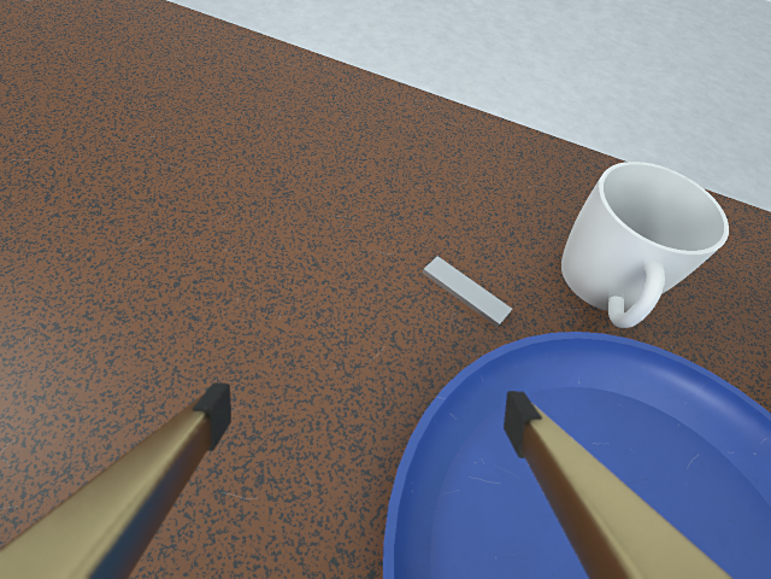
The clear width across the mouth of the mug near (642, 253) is 80 mm.
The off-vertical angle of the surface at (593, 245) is 3 degrees.
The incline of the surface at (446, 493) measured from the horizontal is 1 degree.
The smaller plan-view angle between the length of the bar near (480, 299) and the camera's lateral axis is 40 degrees.
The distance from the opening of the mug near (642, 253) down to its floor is 75 mm.
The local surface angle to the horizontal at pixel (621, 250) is 89 degrees.
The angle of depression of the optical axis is 54 degrees.
